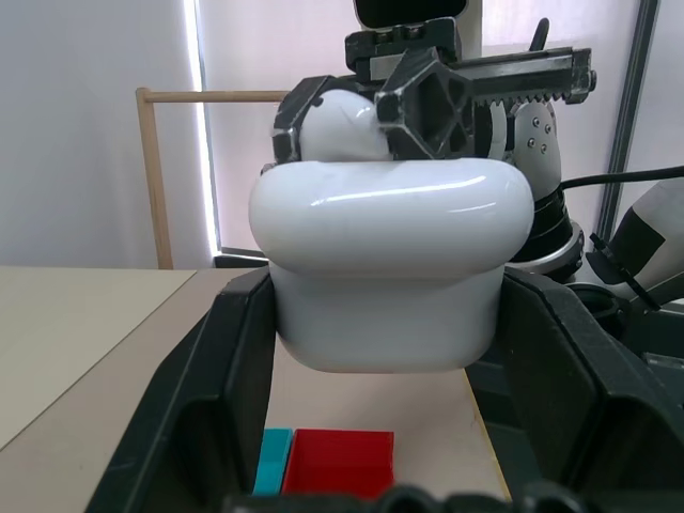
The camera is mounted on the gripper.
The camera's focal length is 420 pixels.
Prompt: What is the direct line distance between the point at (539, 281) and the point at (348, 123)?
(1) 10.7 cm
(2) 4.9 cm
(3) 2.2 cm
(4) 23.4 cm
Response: 2

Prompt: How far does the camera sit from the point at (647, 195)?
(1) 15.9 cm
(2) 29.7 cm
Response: 2

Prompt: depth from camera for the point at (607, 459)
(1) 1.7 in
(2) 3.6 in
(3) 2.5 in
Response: 3

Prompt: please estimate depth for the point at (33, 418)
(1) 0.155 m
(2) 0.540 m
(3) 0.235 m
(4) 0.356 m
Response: 4

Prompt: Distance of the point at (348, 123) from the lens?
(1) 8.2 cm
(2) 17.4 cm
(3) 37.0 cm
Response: 1

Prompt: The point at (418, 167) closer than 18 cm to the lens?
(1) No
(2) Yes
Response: 2

